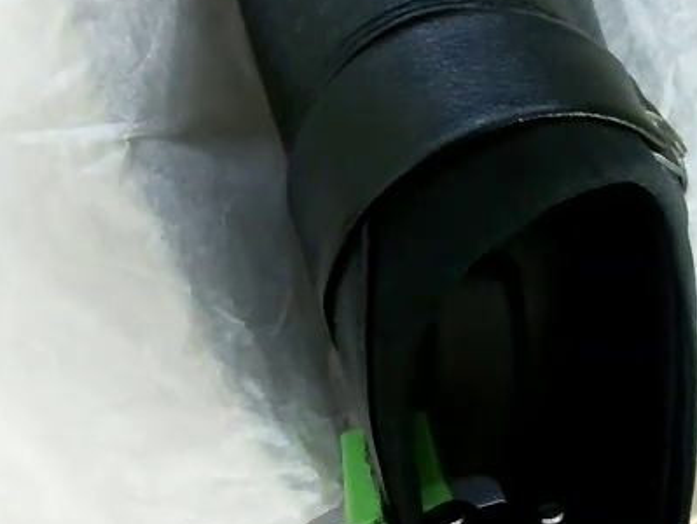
Query: which is nearer, the shoe at [434, 49] or the spot at [282, 439]
Result: the shoe at [434, 49]
Query: Tell me the distance between the camera and the spot at [208, 311].
Result: 5.5in
Query: Estimate how far from the lens the spot at [327, 81] is.
Result: 4.2in
